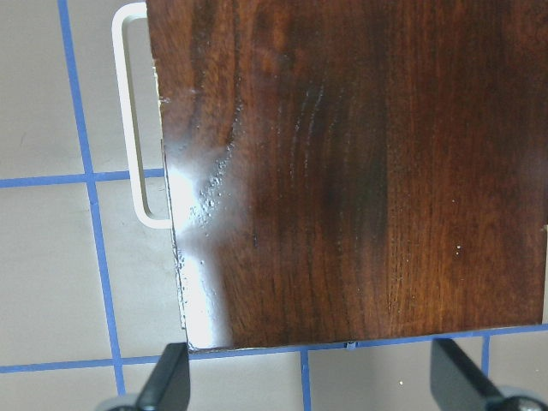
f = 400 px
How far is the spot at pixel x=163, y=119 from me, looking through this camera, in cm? 25.5 centimetres.
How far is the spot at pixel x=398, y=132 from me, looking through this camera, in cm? 26.1 centimetres.
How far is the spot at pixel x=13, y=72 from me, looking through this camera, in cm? 44.6 centimetres.
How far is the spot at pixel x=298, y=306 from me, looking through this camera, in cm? 28.1 centimetres.
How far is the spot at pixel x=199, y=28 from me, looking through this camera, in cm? 24.6 centimetres.
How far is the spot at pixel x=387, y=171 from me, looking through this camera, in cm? 26.5 centimetres.
